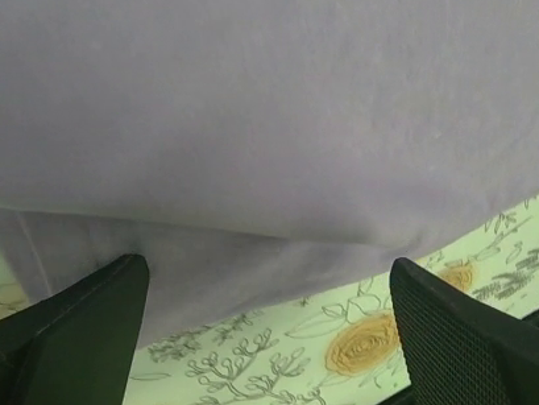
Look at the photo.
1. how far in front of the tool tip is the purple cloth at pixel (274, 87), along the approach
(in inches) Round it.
1 inch
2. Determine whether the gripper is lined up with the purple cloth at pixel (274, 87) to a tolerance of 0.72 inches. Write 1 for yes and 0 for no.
0
